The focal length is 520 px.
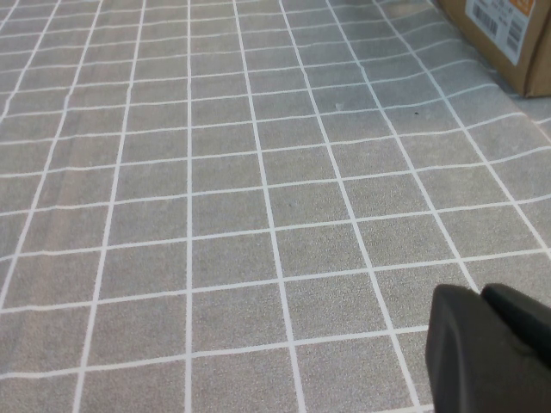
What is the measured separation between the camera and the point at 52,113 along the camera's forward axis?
0.40 meters

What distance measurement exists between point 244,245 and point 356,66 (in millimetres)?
223

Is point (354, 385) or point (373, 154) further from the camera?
point (373, 154)

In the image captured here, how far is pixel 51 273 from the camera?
28.2 centimetres

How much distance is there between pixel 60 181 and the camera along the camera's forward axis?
341 mm

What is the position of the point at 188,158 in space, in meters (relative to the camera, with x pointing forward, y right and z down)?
(0.354, -0.057, -0.040)

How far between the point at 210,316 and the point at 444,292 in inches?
6.53

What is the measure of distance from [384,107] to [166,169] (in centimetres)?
16.7

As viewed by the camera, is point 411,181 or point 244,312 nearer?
point 244,312

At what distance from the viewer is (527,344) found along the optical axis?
8.6cm

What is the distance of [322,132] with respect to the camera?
1.216ft

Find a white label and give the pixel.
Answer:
(508, 29)

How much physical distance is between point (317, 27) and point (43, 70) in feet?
0.82

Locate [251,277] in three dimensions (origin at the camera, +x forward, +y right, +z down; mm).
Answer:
(274, -11, 31)

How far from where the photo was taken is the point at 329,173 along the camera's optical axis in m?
0.34

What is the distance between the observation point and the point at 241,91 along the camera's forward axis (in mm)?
417

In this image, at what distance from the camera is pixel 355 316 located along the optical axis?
0.25 meters

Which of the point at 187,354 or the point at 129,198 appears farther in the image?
the point at 129,198
